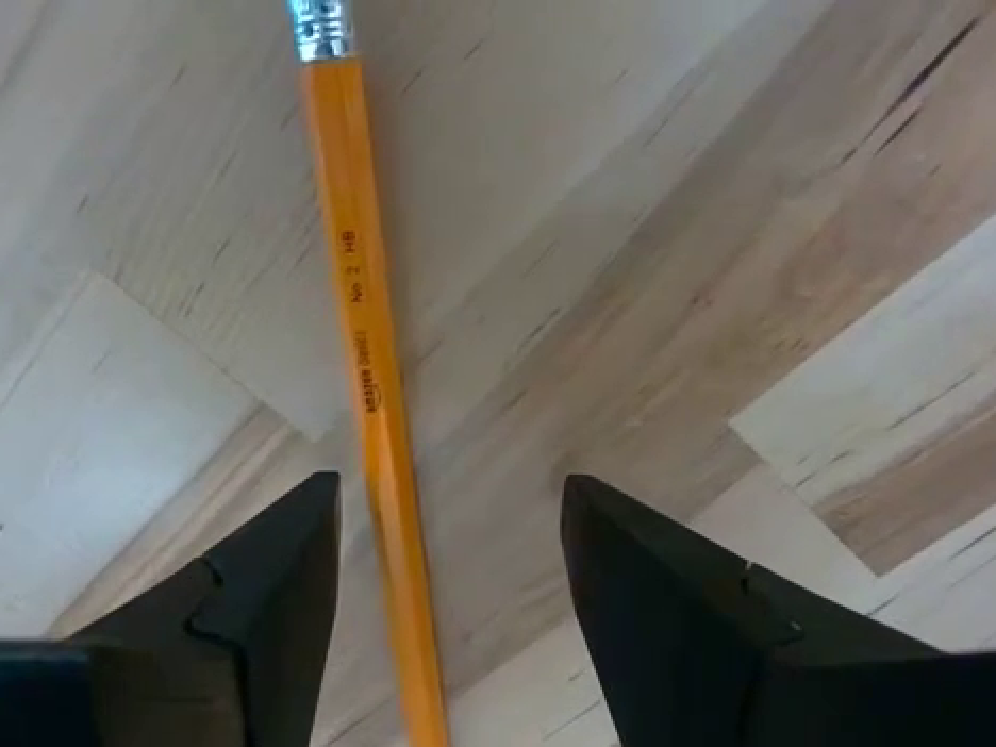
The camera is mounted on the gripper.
<question>Looking at the gripper, is the pencil at pixel (364, 343) off to its left or its right?
Options: left | right</question>
<answer>left</answer>
<question>What distance separates the pencil at pixel (364, 343) from the camera?
Options: 21.8 cm | 9.9 cm | 105.1 cm | 47.8 cm</question>
<answer>9.9 cm</answer>
